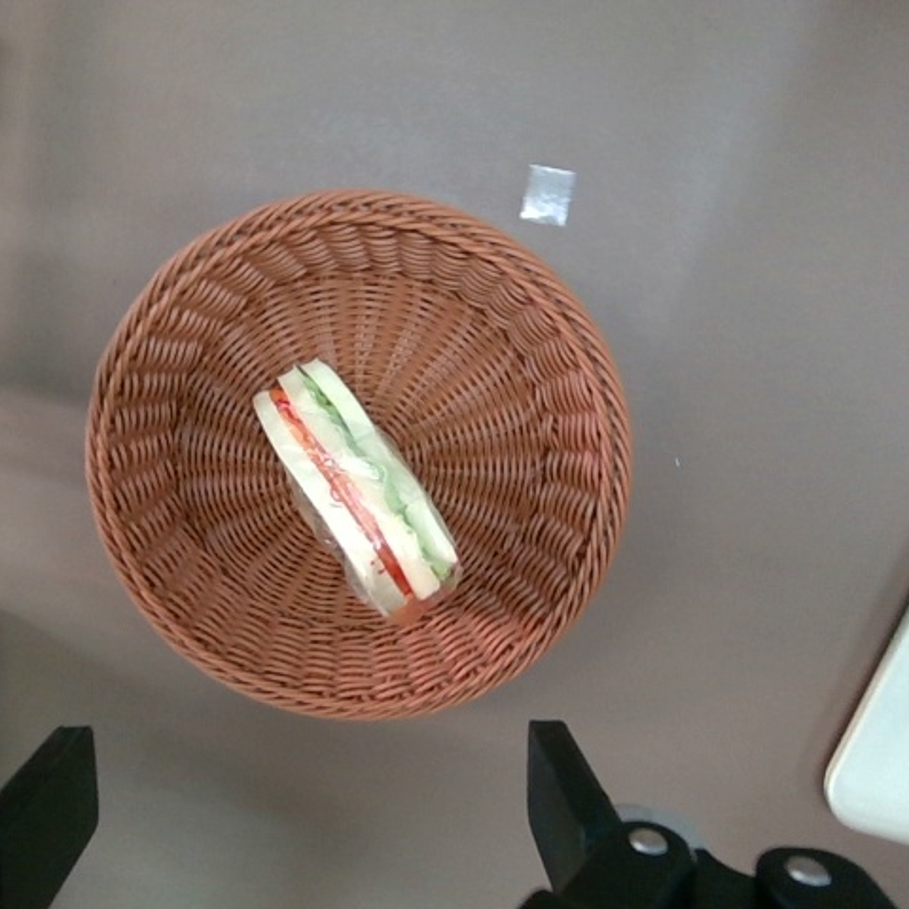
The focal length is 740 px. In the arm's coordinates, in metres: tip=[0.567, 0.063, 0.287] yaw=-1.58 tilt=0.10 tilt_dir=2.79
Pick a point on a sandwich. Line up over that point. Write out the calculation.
Sandwich: pixel (353, 489)
Going straight down, the gripper lands at: (348, 460)
Offset right in the picture ~ 0.002 m
Offset up in the picture ~ -0.012 m
Picture right, in the arm's axes = (cos(yaw), sin(yaw)) = (cos(-1.58), sin(-1.58)) = (-0.009, -1.000)
Picture up, in the arm's axes = (-sin(yaw), cos(yaw)) = (1.000, -0.009)
Move = offset right * picture right + offset up * picture up = 0.002 * (-0.009, -1.000) + (-0.012) * (1.000, -0.009) = (-0.012, -0.002) m
Target = tip + move = (0.567, 0.063) + (-0.012, -0.002) = (0.555, 0.061) m
Length of the move = sqrt((-0.012)**2 + (-0.002)**2) = 0.012 m
Lined up to begin with (within 0.02 m)? 0.012 < 0.02, so yes
